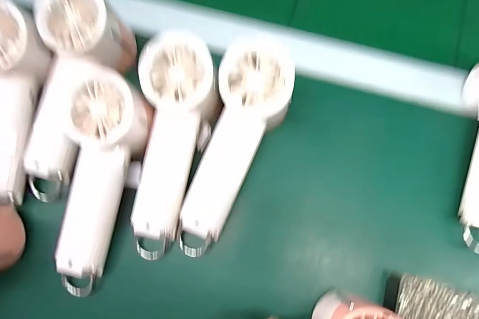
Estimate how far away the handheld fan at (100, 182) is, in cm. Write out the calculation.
Edge pixels: (120, 75), (66, 291)
Actual size ≈ 20.0 cm
Apparent size = √((120 - 66)² + (291 - 75)²) = 223 px
Focal length ≈ 300 px
Distance from the camera = focal length × actual size / apparent size = 300 × 20.0 / 223 = 26.9 cm
